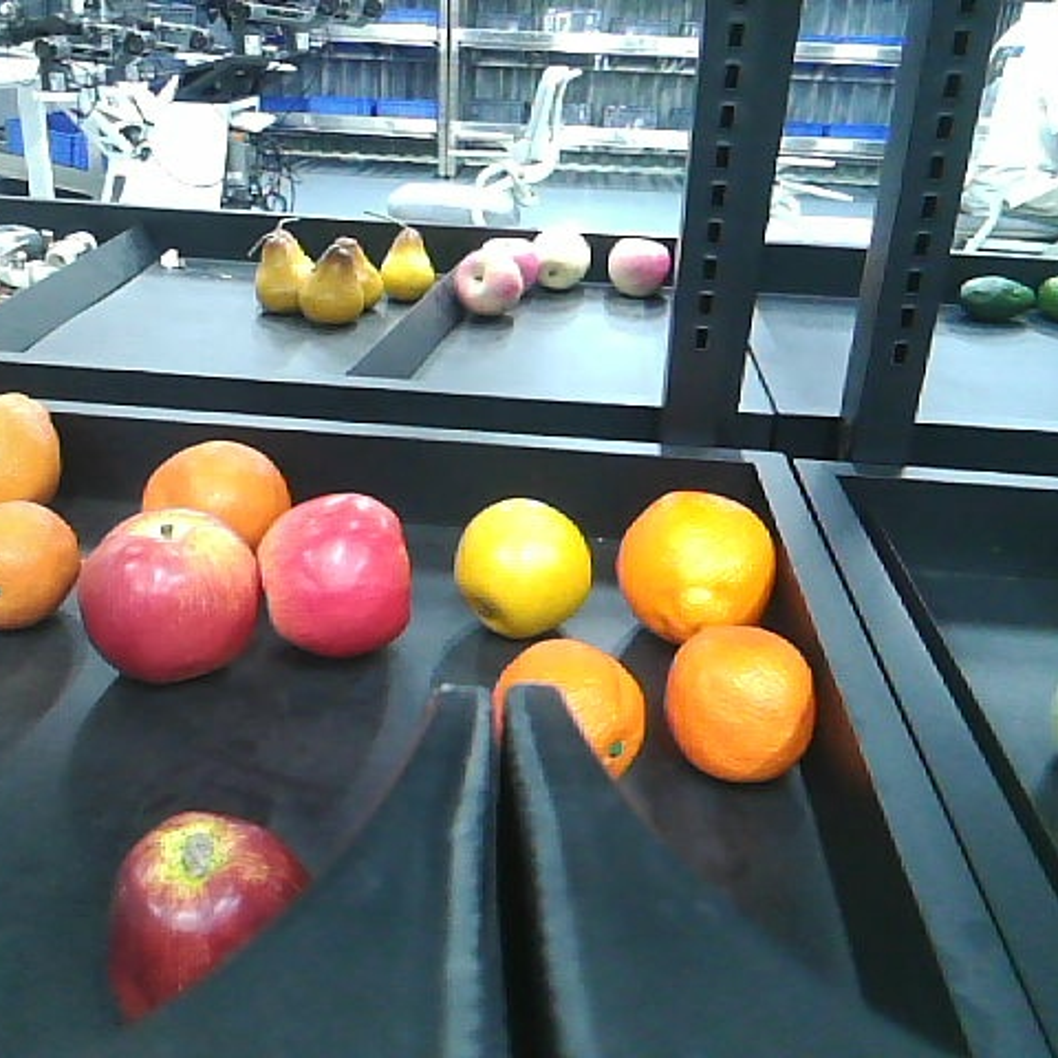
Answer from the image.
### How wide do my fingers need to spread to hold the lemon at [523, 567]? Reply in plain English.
The lemon at [523, 567]: about 7.8 cm.

